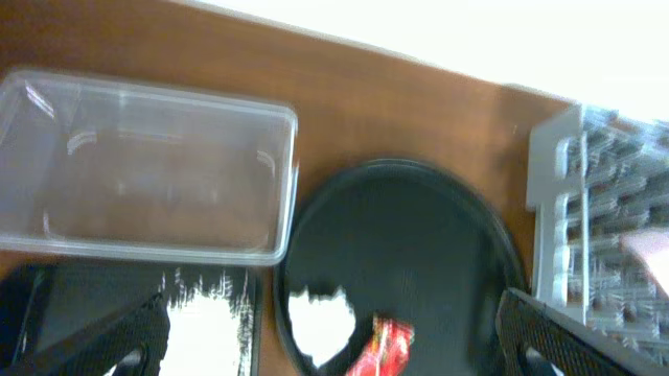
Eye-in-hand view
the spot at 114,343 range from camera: 2.9 inches
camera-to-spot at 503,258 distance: 20.7 inches
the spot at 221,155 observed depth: 19.1 inches
